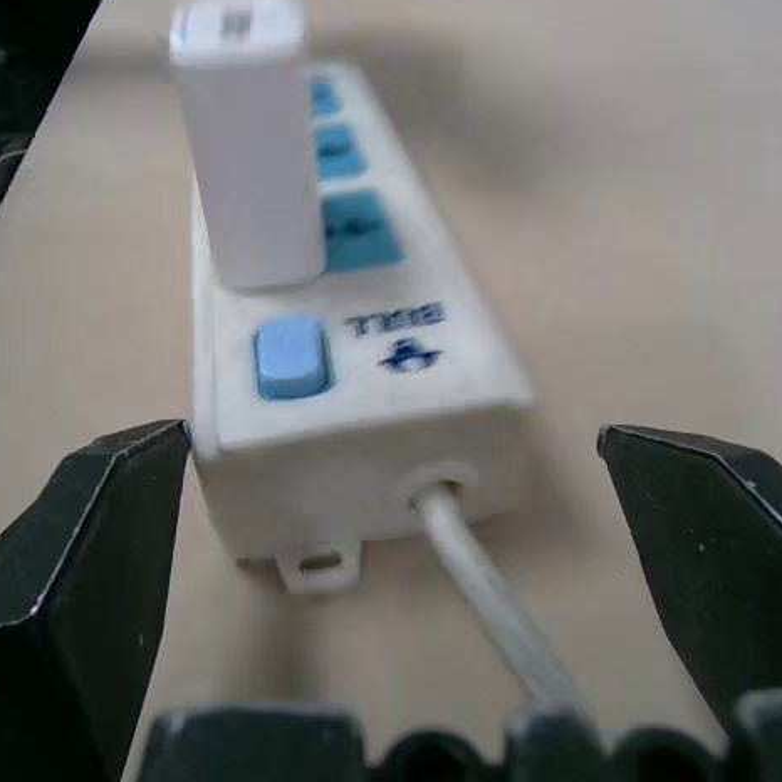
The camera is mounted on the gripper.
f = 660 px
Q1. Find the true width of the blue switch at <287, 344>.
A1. 1.1 cm

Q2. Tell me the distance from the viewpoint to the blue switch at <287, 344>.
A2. 11.1 cm

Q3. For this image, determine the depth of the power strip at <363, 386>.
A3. 10.7 cm

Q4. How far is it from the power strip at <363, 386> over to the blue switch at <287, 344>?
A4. 1.5 cm

